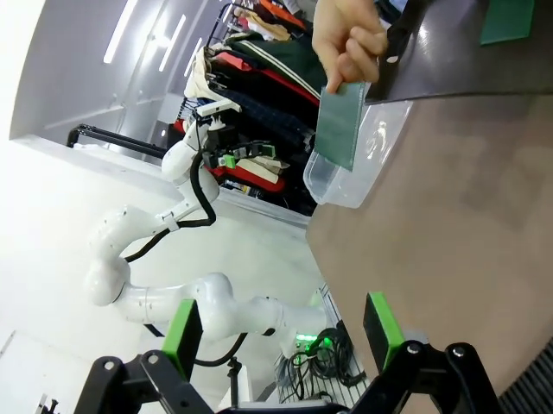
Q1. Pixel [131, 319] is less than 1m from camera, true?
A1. yep

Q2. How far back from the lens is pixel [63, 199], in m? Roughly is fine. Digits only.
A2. 1.67

